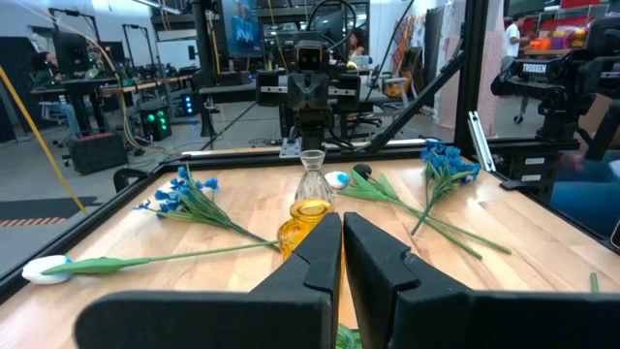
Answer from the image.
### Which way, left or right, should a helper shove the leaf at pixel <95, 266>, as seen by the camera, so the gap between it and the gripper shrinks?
right

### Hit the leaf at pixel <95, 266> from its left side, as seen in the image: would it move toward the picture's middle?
yes

